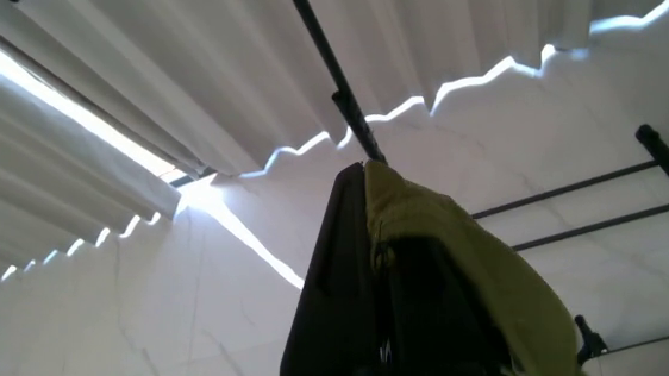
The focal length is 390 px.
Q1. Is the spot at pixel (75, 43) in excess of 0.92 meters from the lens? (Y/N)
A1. Y

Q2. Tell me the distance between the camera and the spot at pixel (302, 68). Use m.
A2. 1.42 meters

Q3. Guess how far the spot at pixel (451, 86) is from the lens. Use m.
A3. 1.57 meters

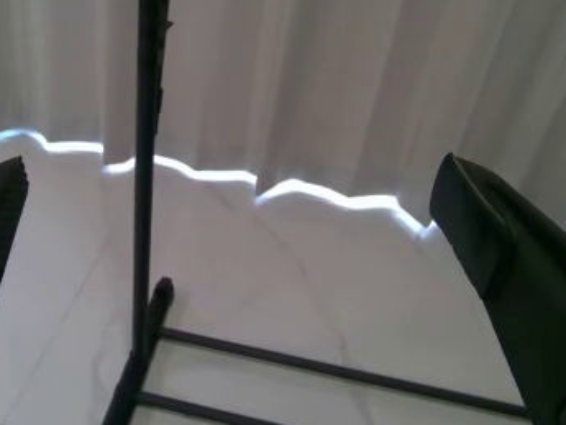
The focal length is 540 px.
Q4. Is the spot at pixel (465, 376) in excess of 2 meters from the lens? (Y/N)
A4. N

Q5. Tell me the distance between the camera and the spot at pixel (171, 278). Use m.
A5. 1.09 meters

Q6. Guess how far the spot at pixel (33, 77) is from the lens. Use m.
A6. 1.30 meters

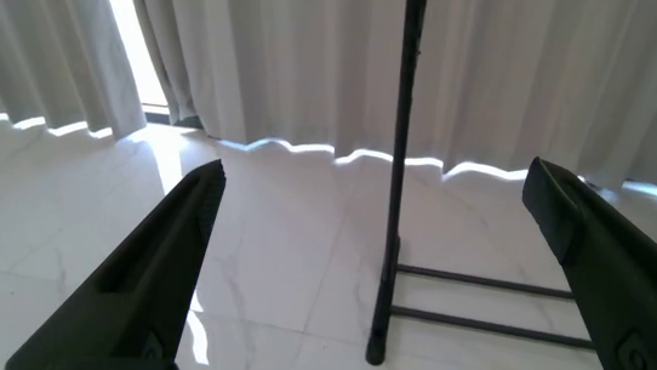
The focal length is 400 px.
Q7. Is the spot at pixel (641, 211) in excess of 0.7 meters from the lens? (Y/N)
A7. Y

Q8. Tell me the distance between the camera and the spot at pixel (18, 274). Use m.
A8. 1.02 meters

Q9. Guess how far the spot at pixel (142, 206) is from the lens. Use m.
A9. 1.25 meters

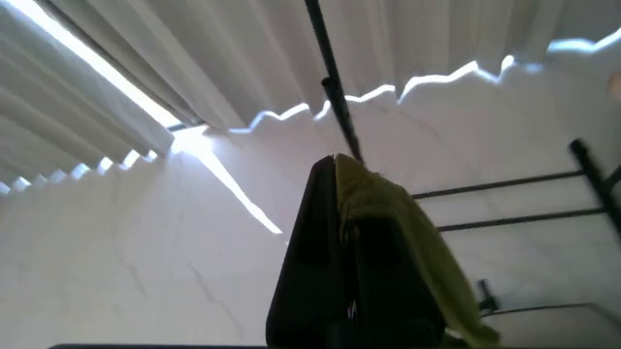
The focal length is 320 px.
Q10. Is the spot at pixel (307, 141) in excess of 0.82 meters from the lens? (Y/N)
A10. Y

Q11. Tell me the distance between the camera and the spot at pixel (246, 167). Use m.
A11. 1.56 meters

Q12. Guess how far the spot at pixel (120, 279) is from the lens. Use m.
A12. 1.46 meters

